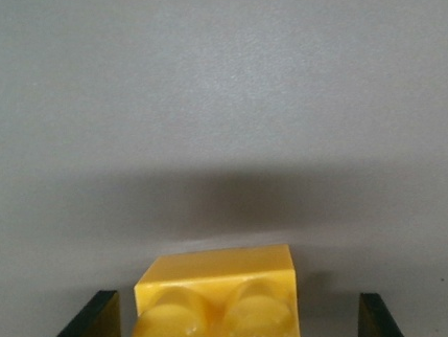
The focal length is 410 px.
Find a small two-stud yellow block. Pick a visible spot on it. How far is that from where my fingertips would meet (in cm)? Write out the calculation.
Where the fingertips would meet: pixel (241, 301), depth: about 16.4 cm
Small two-stud yellow block: pixel (204, 302), depth: about 16.2 cm
Ahead = object depth - fingertip depth = 16.2 - 16.4 = -0.2 cm
Right of the fingertips: about -1.5 cm
Down from the fingertips: about 0.0 cm
Straight-line distance = sqrt(ahead^2 + right^2 + down^2) = sqrt((-0.2)^2 + (-1.5)^2 + 0.0^2) = 1.5 cm
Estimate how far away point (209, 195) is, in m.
0.192
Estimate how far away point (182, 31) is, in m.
0.187
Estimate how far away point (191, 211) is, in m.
0.192
